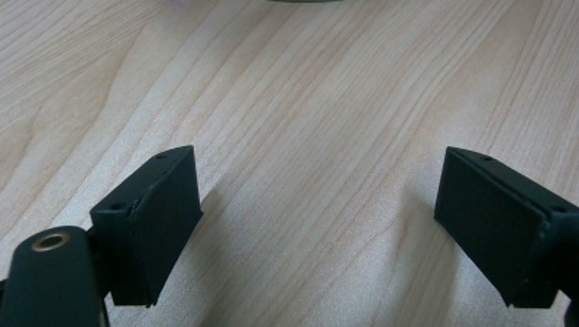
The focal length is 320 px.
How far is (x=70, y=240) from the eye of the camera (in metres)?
0.061

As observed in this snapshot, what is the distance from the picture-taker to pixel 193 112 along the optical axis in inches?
4.75

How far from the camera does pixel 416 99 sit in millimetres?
123

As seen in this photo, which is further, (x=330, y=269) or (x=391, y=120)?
(x=391, y=120)

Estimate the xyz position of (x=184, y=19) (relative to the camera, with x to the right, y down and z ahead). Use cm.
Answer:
(-4.8, -6.6, 14.3)

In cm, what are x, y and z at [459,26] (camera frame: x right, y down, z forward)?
(7.7, -6.2, 14.0)

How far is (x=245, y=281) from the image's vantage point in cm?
9.4

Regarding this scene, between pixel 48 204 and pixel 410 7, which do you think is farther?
pixel 410 7

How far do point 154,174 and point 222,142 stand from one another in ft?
0.133

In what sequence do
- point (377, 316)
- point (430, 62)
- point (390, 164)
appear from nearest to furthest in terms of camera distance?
point (377, 316) → point (390, 164) → point (430, 62)

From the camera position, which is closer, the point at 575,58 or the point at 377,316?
the point at 377,316

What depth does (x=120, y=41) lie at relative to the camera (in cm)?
13.8

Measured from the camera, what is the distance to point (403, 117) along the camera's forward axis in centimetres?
11.9

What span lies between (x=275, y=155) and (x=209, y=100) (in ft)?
0.118

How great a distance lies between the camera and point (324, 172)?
0.109 m

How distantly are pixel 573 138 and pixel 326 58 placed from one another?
0.098 metres

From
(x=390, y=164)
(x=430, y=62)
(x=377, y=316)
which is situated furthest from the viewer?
(x=430, y=62)

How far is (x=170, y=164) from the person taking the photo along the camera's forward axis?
0.269ft

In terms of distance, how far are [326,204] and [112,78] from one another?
10.1 centimetres

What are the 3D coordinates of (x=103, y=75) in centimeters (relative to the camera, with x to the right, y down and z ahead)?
(-7.7, -3.6, 12.9)

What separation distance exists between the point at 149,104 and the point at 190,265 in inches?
2.55

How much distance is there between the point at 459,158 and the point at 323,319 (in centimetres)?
5.7

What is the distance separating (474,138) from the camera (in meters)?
0.115
